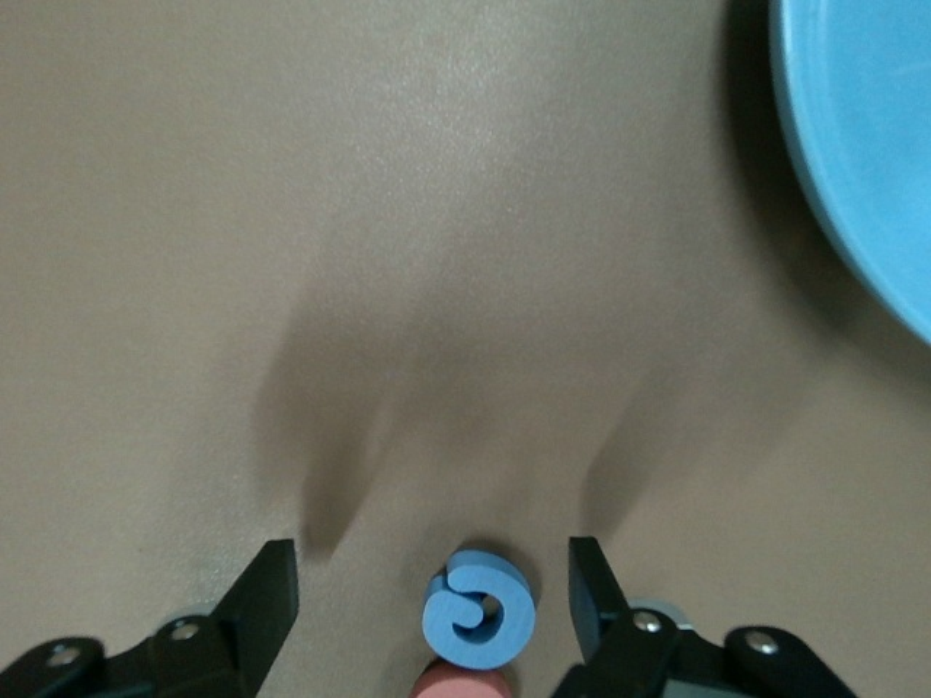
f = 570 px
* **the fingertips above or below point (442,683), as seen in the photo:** above
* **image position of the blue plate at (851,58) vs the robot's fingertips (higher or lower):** higher
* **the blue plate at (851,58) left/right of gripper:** right
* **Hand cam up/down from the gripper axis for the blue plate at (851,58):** up
